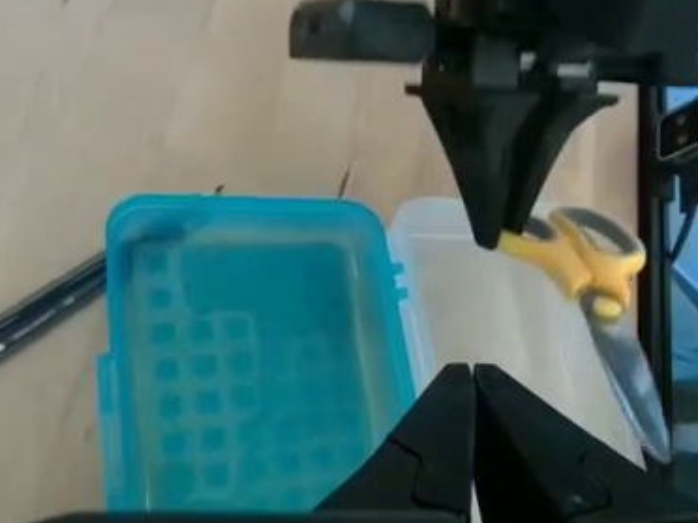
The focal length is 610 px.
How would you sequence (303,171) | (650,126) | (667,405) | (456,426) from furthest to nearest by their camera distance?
(650,126)
(667,405)
(303,171)
(456,426)

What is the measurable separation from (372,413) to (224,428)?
0.251ft

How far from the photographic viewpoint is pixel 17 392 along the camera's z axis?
26.8 cm

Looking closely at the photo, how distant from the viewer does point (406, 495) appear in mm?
61

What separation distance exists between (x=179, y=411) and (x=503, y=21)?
0.715 feet

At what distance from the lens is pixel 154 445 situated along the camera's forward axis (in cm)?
27.8

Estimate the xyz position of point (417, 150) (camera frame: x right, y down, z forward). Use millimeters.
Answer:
(44, -70, 387)

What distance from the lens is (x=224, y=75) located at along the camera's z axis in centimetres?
35.4

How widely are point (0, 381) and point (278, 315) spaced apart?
0.404 ft

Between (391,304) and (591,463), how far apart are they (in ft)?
0.878

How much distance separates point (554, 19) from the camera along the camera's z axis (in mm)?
220

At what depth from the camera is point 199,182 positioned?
32.8cm

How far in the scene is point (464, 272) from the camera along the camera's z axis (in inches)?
14.59

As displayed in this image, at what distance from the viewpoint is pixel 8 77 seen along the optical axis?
310 millimetres

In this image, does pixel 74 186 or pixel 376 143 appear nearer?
pixel 74 186

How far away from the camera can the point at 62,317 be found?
28.3 cm

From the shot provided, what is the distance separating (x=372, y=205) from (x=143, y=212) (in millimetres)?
127

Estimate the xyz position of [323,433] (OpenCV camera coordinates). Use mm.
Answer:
(-12, 88, 307)

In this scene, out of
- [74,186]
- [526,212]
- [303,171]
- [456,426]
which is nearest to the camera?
[456,426]

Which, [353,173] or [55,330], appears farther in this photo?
[353,173]

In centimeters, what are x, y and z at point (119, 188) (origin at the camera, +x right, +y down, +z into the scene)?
(-11.1, -3.5, 31.2)

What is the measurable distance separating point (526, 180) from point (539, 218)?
0.028 metres

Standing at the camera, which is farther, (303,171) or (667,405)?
(667,405)
